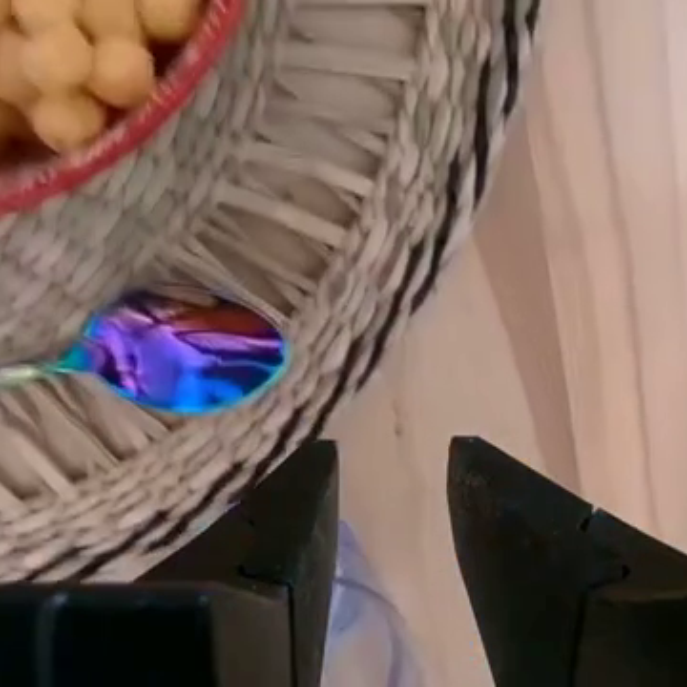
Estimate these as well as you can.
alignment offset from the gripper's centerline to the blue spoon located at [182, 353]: Left: 0.050 m, then up: 0.001 m
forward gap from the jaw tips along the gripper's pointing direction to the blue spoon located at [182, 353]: 0.047 m
